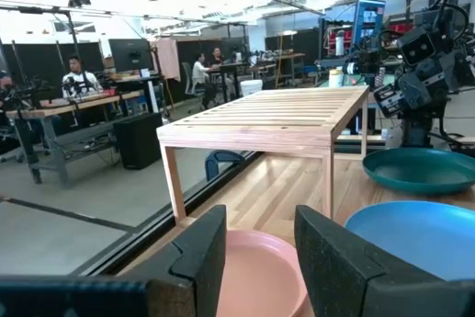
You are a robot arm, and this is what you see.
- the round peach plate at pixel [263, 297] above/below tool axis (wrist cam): 20 cm down
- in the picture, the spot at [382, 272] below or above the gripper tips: below
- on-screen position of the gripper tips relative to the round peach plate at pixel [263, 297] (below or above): above
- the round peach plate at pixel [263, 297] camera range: 33 cm
